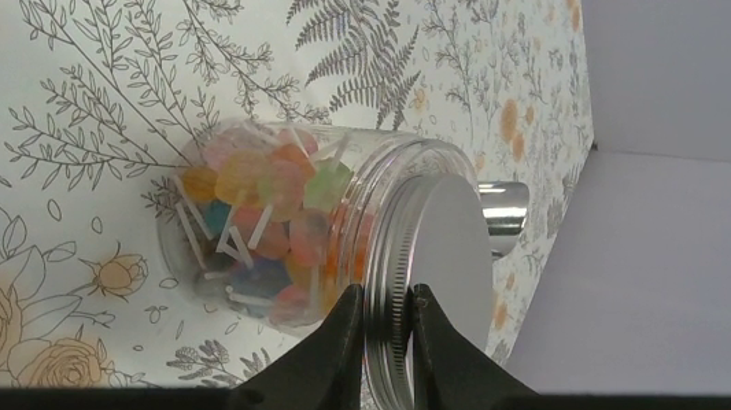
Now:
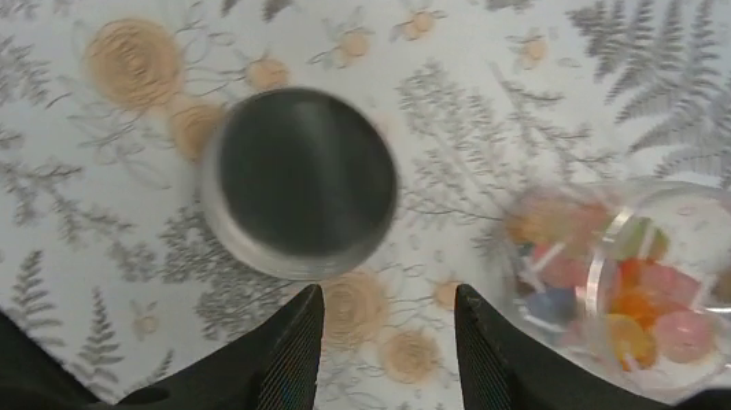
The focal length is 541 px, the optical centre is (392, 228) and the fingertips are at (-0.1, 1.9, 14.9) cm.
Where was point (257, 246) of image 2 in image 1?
out of view
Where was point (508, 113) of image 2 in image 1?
[179, 20]
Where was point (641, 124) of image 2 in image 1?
[317, 48]
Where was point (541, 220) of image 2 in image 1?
[235, 170]
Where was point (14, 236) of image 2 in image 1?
out of view
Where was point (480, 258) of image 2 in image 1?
[154, 220]
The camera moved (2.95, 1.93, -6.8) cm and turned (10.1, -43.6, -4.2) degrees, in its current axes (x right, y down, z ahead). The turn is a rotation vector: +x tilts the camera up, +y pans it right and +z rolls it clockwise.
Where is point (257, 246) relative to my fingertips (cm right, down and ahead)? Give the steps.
Same point in image 1: out of view, so can't triangulate
Depth: about 23.2 cm
Right of the camera = (x - centre x) * depth / focal length = (257 - 392) * 23.2 / 541 = -5.8 cm
Down from the camera = (y - centre y) * depth / focal length = (246 - 228) * 23.2 / 541 = 0.8 cm
Offset = (right, down, depth) - fingertips = (-5.8, 0.8, 23.2) - (-0.1, 1.9, 14.9) = (-5.7, -1.1, 8.3) cm
Would the fingertips close on that exact spot? no
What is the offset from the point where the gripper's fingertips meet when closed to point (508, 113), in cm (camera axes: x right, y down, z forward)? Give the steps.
Same point in image 1: (179, 20)
Lens distortion: small
Without the rotation = (179, 20) rotated by (-10.1, 43.6, 4.2) degrees = (625, 127)
Shift in x = 625 - 508 = 117 px
Pixels from centre = 625 - 392 = 233 px
Depth = (focal length * move right - pixels from centre * move ahead) / shift = (541 * 2.95 - 233 * (-6.8)) / 117 = (1595.95 - (-1584.4)) / 117 = 3180.35 / 117 = 27.2 cm
Right of the camera = (x - centre x) * depth / focal length = (508 - 392) * 27.2 / 541 = 5.8 cm
Down from the camera = (y - centre y) * depth / focal length = (113 - 228) * 27.2 / 541 = -5.8 cm
Offset = (right, down, depth) - fingertips = (5.8, -5.8, 27.2) - (-0.1, 1.9, 14.9) = (5.9, -7.7, 12.3) cm
Would the fingertips close on that exact spot? no
